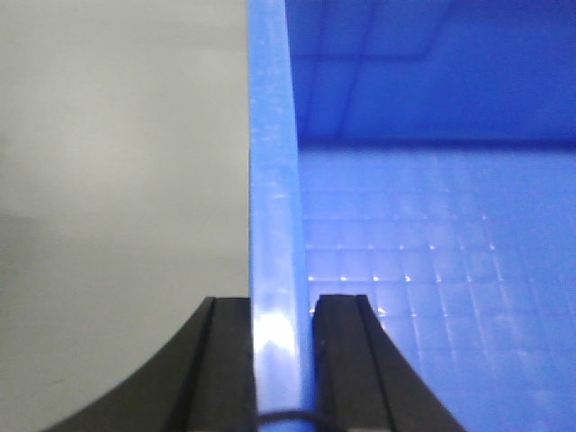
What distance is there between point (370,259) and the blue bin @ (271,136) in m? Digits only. 0.183
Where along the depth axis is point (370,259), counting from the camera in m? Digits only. 0.293
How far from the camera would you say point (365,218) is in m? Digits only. 0.312
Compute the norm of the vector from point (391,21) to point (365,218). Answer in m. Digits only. 0.128
